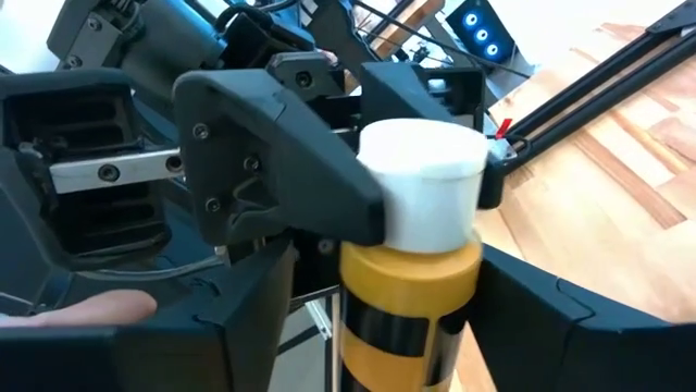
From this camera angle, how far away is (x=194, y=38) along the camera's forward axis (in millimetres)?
176

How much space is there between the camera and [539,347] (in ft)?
0.21

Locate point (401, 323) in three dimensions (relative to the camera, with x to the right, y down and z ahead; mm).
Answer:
(12, 28, 75)

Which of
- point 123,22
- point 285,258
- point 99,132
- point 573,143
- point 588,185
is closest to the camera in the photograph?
point 285,258

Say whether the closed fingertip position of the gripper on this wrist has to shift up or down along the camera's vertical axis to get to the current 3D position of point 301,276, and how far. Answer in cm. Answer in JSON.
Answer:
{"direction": "down", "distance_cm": 1.9}

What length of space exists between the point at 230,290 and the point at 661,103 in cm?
59.3

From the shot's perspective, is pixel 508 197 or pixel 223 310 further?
pixel 508 197

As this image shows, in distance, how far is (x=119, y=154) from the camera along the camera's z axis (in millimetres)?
120

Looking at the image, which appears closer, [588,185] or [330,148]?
[330,148]

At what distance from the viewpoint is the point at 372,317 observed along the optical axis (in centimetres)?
7.8

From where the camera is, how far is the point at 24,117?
10.3 cm

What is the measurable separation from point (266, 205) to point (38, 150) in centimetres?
6.9

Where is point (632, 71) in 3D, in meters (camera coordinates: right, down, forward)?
(0.401, -0.168, 0.491)

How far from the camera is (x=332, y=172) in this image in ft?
0.27

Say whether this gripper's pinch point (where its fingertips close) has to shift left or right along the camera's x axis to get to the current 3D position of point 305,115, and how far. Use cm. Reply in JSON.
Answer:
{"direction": "left", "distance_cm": 2.1}

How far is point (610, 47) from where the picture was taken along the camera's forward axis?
0.55 metres

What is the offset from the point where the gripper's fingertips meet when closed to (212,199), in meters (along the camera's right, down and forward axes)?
(-0.053, -0.016, 0.004)

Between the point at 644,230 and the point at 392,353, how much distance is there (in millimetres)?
447

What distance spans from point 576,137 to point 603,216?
5.64 inches

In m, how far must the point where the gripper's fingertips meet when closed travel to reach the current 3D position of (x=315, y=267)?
0.06

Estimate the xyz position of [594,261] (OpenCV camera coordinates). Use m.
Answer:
(0.290, 0.082, 0.410)

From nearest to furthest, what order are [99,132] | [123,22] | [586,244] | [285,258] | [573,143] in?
[285,258] < [99,132] < [123,22] < [586,244] < [573,143]

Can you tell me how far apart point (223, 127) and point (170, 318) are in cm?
6.1

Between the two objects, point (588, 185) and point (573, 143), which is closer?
point (588, 185)

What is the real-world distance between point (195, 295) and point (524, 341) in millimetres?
66

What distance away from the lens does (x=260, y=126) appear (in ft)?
0.31

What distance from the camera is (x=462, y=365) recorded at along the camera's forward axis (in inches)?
18.03
